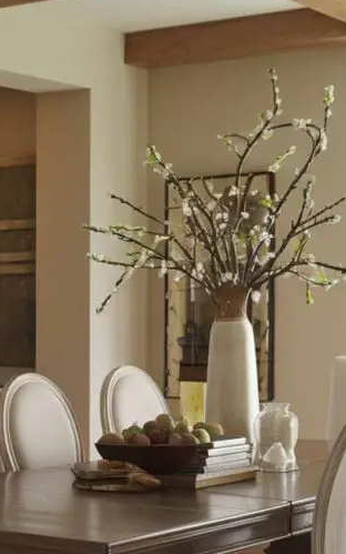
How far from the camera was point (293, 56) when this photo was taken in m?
7.69

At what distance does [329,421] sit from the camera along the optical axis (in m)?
5.41

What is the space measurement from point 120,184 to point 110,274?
0.55 metres

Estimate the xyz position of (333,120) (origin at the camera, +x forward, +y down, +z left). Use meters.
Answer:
(7.57, -0.86, -0.88)

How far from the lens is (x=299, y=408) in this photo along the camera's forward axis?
768cm

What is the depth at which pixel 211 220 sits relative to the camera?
14.3ft

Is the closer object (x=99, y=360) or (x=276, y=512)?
(x=276, y=512)

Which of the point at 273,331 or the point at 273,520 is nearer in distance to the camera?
the point at 273,520

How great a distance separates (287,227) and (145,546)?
4829 mm

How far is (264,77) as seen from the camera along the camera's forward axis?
25.5ft

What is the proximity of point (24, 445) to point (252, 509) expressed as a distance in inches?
50.7

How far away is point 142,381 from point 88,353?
2642 millimetres

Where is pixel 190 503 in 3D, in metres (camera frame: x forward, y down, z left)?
(3.48, 0.58, -0.05)

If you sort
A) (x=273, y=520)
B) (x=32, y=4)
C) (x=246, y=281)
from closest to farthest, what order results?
(x=273, y=520) < (x=246, y=281) < (x=32, y=4)

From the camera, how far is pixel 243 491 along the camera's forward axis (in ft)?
12.2

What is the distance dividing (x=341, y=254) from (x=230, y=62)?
131cm

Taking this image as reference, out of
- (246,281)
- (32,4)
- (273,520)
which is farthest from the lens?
(32,4)

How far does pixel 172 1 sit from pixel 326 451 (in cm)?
318

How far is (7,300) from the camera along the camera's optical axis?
807 centimetres

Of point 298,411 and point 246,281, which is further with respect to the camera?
point 298,411

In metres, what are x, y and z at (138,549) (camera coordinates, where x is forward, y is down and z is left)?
(2.94, 0.60, 0.08)

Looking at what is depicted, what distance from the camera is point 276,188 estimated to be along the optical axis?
25.3 ft

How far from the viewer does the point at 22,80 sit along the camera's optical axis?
24.2 feet
